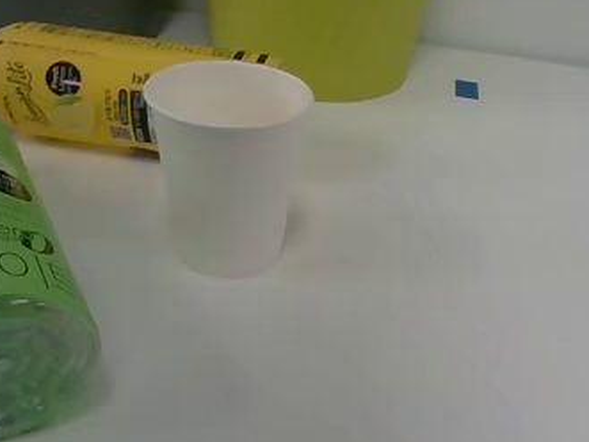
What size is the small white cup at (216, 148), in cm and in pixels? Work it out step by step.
Actual size ~ 9.8 cm
Opposite edges: (192, 267), (235, 63)
Apparent size = sqrt((235 - 192)**2 + (267 - 63)**2) = 208 px
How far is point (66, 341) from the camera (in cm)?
23.0
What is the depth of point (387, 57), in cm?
51.5
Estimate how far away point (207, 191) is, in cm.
29.7
